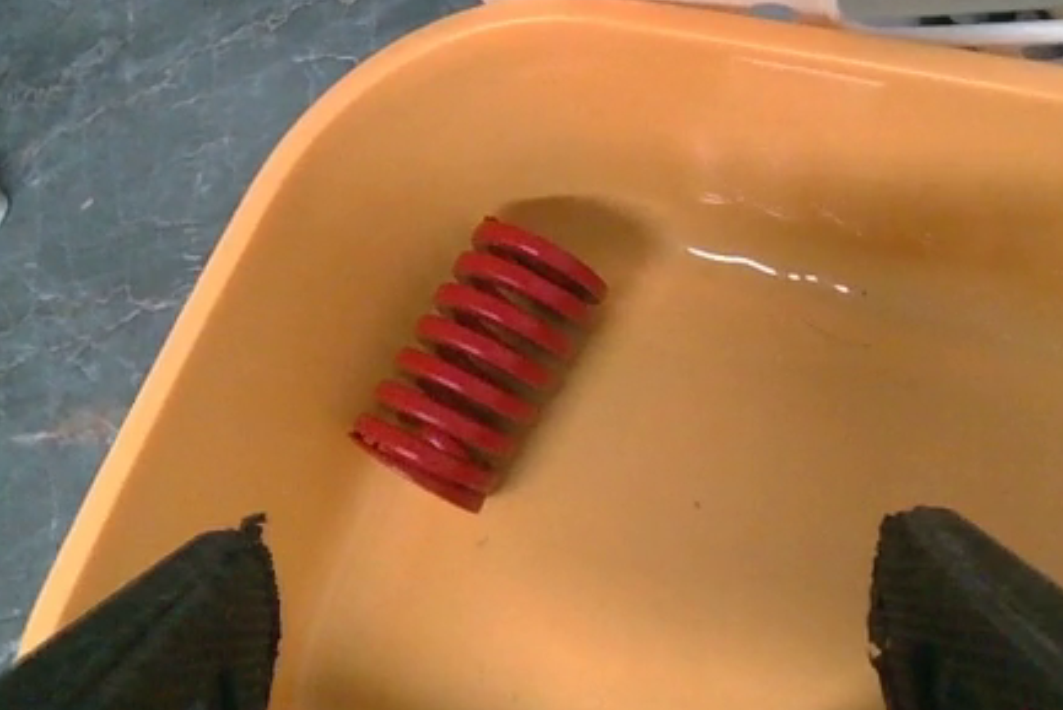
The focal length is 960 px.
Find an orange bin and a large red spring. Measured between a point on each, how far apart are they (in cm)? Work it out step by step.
Orange bin: at (1020, 296), depth ≈ 16.4 cm
Large red spring: at (502, 337), depth ≈ 18.1 cm
Offset in the image plane ≈ 9.1 cm
Depth offset = 18.1 - 16.4 = 1.7 cm
Total distance = sqrt(offset in the image plane^2 + depth offset^2) = sqrt(9.1^2 + 1.7^2) = 9.3 cm
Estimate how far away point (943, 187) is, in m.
0.14
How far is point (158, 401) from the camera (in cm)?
14.6
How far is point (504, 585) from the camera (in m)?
0.18
